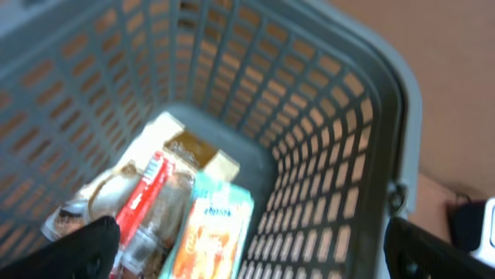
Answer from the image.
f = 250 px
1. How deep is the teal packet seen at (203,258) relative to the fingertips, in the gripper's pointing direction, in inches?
3.5
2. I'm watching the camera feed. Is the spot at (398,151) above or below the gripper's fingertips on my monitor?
above
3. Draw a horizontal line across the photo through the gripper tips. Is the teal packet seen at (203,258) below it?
yes
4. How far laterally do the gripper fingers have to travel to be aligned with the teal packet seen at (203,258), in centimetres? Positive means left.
4.1
